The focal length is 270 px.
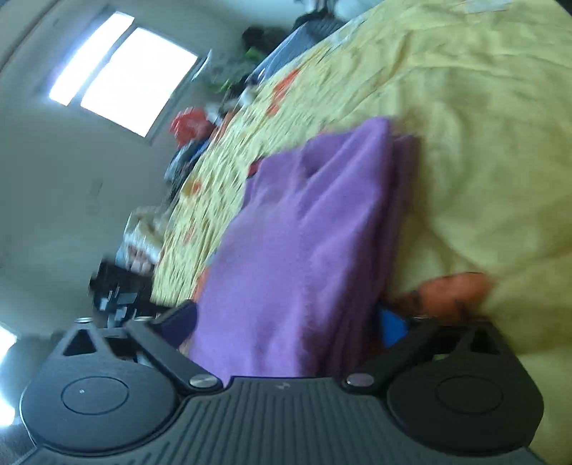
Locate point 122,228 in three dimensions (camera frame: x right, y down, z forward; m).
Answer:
(-1.456, -0.109, 2.101)

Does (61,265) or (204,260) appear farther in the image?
(61,265)

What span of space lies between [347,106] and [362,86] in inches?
1.17

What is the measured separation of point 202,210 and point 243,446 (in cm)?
59.4

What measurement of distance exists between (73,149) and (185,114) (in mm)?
1276

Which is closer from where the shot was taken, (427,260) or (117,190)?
(427,260)

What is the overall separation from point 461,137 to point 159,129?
2569 mm

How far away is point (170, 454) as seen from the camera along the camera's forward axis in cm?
3.1

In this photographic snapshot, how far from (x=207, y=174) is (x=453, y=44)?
700 millimetres

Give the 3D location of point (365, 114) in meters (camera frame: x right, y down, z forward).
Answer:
(0.075, -0.115, 0.219)

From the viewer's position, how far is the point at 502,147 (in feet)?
0.322

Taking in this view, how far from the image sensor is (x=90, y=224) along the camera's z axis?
1946 millimetres

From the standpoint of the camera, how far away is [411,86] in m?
0.175

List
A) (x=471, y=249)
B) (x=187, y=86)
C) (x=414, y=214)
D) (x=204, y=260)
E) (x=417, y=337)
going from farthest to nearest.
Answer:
(x=187, y=86)
(x=204, y=260)
(x=414, y=214)
(x=471, y=249)
(x=417, y=337)

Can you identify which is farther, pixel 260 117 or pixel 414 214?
pixel 260 117

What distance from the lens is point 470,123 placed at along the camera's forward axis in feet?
0.390

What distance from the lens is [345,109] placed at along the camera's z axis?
9.94 inches

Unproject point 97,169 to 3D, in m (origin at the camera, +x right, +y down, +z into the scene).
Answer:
(-1.680, -0.634, 1.923)

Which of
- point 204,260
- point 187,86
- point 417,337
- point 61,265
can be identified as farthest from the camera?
point 187,86

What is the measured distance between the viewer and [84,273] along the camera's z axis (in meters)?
1.946

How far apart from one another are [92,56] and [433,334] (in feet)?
10.481

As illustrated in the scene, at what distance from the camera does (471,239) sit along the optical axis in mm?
103

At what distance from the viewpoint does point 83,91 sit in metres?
1.732
